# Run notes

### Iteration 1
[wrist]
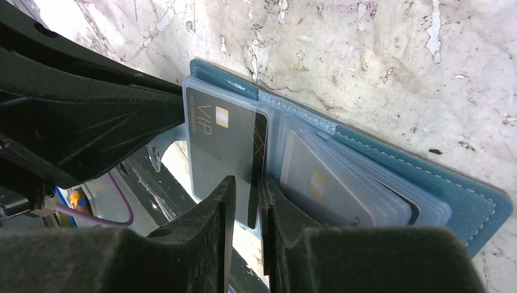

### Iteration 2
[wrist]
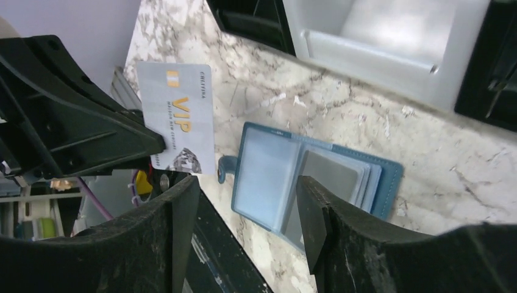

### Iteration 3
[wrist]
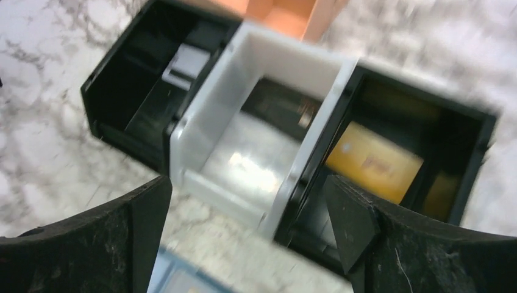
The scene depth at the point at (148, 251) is 11.6 centimetres.
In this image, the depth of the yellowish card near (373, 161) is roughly 28.7 centimetres.
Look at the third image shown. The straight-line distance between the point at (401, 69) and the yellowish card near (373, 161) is 12.1 centimetres.
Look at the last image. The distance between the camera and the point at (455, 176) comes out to 22.3 centimetres.
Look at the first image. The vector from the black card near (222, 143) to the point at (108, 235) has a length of 11.8 centimetres.
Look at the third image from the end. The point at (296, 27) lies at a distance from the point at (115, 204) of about 49.3 centimetres.
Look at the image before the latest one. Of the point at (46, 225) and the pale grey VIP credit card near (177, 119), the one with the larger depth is the point at (46, 225).
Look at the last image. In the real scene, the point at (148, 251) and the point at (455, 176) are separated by 24.2 centimetres, point to point.
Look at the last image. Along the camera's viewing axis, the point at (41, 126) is 36.4 centimetres out.
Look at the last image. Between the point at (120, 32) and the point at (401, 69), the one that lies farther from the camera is the point at (120, 32).
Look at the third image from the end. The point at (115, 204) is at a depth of 48.1 centimetres.
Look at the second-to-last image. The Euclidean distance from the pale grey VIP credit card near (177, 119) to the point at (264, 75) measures 13.3 centimetres.
